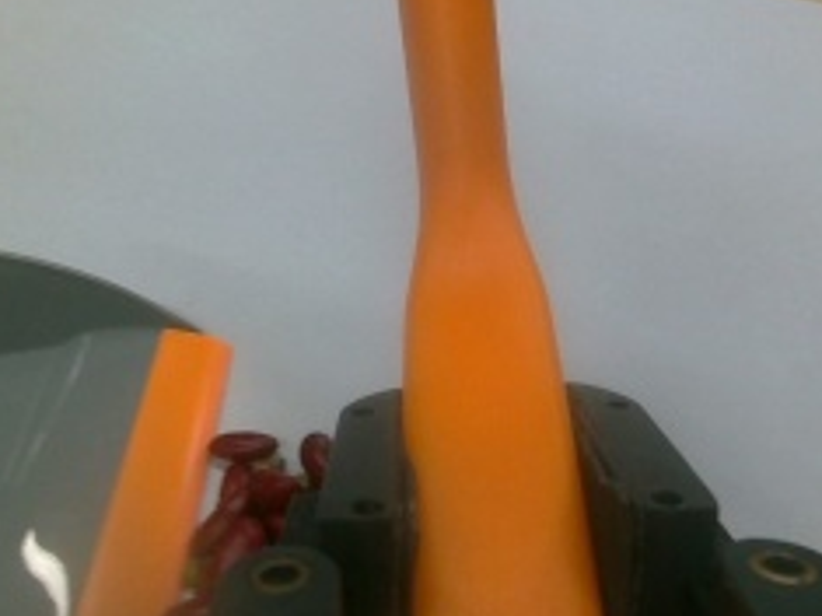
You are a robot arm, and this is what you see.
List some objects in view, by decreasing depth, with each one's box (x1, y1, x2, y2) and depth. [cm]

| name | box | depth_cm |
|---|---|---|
| red bean | [210, 430, 280, 466] | 17.0 |
| red bean | [301, 434, 332, 490] | 17.0 |
| red bean | [217, 462, 252, 514] | 16.2 |
| red bean | [248, 469, 301, 518] | 16.1 |
| red bean | [189, 508, 241, 556] | 15.5 |

